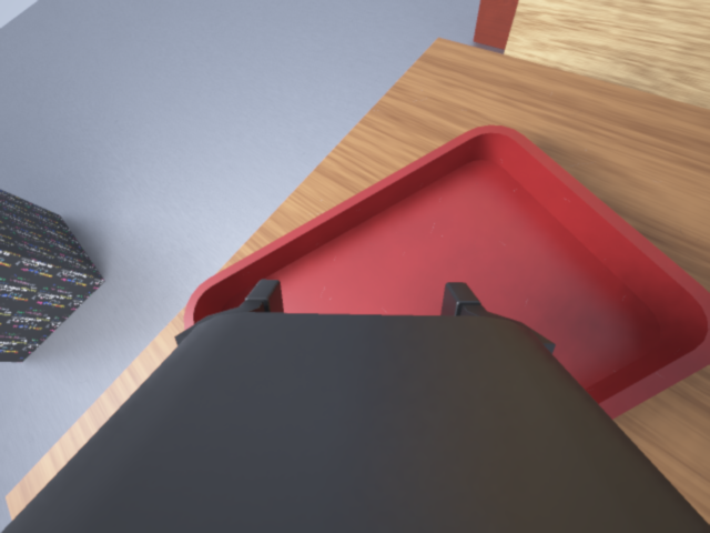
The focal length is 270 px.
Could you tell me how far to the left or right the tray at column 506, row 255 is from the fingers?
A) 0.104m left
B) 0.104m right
B
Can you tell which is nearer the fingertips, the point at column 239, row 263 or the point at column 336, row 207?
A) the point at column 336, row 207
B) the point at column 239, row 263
A
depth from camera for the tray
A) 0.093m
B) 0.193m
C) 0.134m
B
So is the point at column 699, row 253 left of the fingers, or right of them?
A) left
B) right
B
